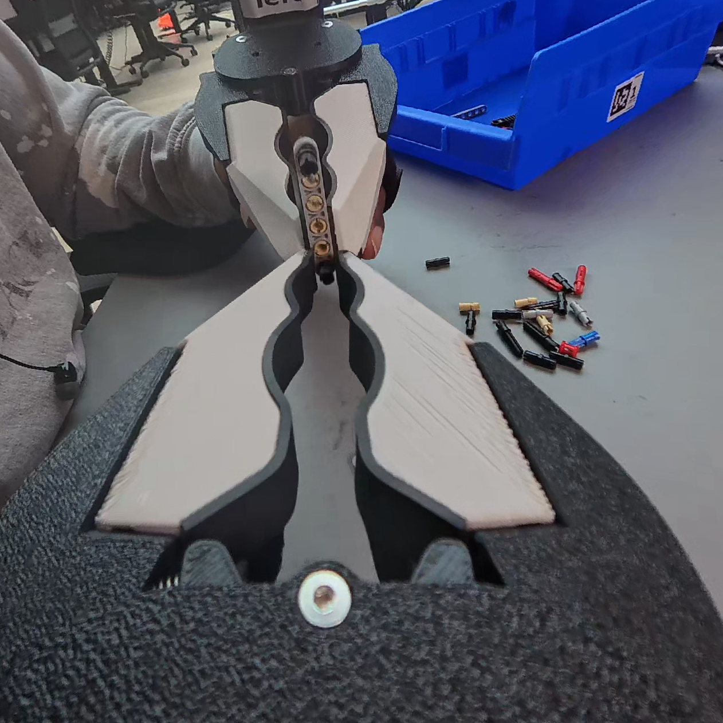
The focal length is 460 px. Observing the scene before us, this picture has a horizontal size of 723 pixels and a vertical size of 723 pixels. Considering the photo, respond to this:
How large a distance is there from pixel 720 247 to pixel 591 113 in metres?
0.151

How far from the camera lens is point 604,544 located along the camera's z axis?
6.7 cm

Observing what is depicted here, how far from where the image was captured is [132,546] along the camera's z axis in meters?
0.062

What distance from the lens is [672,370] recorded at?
0.235 meters

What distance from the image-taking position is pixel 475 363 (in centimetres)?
9.3

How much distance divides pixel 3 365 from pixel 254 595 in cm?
26.5

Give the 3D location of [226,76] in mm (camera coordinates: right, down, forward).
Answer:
(-63, -132, 193)

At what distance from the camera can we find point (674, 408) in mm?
222

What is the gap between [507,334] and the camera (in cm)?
25.8

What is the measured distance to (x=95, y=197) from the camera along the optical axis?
352 millimetres

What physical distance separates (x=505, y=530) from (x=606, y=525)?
0.046 feet

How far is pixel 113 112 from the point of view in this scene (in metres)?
0.351

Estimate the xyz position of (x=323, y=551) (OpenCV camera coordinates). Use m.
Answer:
(-0.017, 0.076, 0.202)

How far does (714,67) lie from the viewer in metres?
0.458

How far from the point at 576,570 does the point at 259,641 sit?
0.130 feet

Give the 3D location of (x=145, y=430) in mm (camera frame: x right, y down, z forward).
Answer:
(-36, 11, 76)
